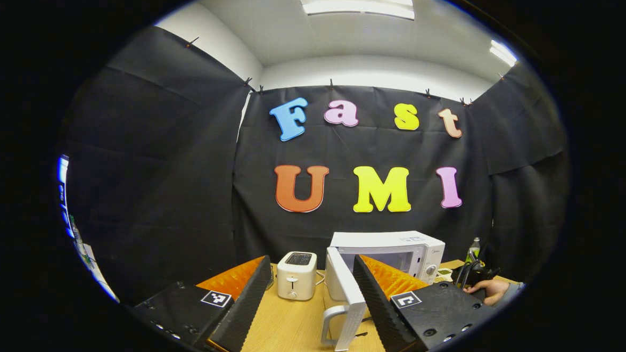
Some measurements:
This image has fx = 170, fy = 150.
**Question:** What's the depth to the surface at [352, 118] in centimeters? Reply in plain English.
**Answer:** The scene depth at the surface at [352, 118] is 99 cm.

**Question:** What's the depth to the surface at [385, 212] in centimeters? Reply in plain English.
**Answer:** The scene depth at the surface at [385, 212] is 83 cm.

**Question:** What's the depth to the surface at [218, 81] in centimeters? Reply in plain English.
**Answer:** The scene depth at the surface at [218, 81] is 76 cm.

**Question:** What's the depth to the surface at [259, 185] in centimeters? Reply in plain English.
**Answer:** The scene depth at the surface at [259, 185] is 88 cm.

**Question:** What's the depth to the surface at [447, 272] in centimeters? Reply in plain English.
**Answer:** The scene depth at the surface at [447, 272] is 46 cm.

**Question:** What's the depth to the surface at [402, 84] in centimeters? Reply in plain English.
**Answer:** The scene depth at the surface at [402, 84] is 104 cm.

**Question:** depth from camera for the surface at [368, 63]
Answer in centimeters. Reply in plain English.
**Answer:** The surface at [368, 63] lies at roughly 133 cm from the camera.

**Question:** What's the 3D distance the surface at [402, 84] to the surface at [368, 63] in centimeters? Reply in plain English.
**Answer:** As the crow flies, the surface at [402, 84] to the surface at [368, 63] is 59 cm.

